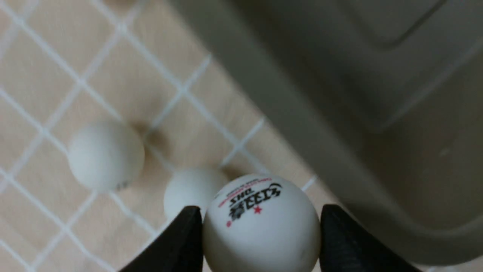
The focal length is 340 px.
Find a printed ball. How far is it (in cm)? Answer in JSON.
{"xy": [260, 223], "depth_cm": 9.2}
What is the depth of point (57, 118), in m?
0.20
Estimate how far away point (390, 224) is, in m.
0.11
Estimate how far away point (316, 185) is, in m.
0.21
